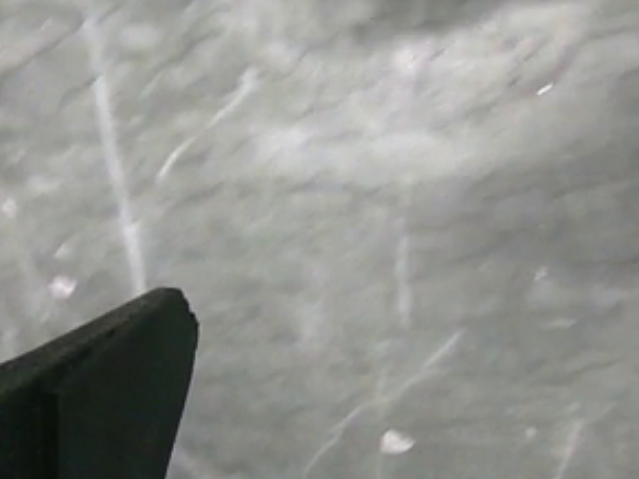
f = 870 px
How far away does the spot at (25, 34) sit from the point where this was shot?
approx. 0.207 meters

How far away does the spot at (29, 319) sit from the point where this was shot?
approx. 0.284 meters

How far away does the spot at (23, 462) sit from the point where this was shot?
approx. 0.100 meters

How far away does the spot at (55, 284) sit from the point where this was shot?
approx. 0.266 meters

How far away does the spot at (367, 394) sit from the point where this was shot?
approx. 0.244 meters

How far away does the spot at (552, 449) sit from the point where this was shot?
approx. 0.230 meters

